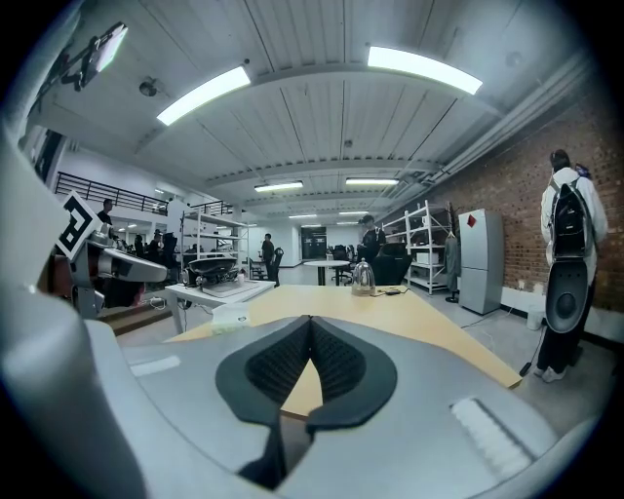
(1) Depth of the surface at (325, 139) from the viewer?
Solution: around 218.0 centimetres
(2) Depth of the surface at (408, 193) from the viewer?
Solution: around 369.0 centimetres
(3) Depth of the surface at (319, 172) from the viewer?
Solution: around 325.0 centimetres
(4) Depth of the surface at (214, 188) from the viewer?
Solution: around 351.9 centimetres
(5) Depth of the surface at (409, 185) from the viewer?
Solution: around 320.1 centimetres
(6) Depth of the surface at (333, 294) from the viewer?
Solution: around 93.1 centimetres
